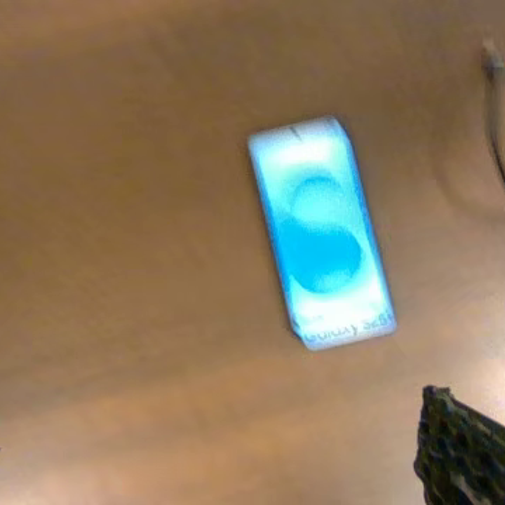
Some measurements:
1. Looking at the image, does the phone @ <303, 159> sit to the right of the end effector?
Yep
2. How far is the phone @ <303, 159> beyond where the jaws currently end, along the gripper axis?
The along-axis distance from the fingertips to the phone @ <303, 159> works out to 0.275 m.
